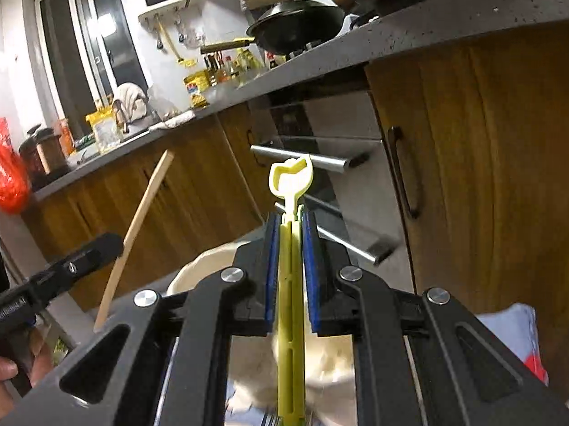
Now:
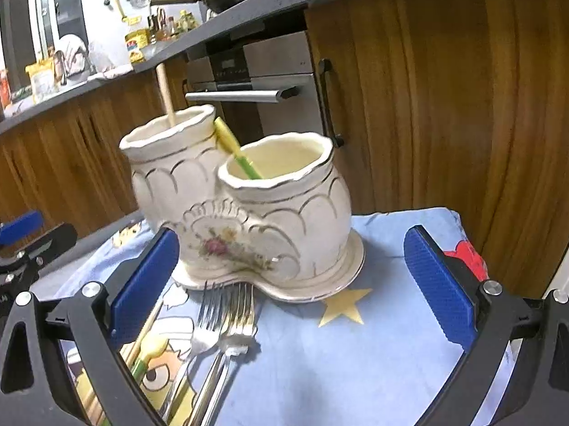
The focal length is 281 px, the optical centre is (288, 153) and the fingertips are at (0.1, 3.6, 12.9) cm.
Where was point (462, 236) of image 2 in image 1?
[532, 346]
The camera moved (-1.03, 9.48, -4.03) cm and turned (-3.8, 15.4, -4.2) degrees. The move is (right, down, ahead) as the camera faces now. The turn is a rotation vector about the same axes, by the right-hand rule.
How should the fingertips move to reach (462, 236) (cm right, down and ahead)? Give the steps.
In image 1: (532, 346)
Lens distortion: too large to triangulate
Depth ≈ 22.8 cm
Right of the camera ≈ 17.1 cm
Down from the camera ≈ 8.2 cm
Offset = (right, down, depth) - fingertips = (17.1, 8.2, 22.8) - (0.1, 3.6, 12.9) = (17.0, 4.6, 9.9) cm
Between the fingers? no
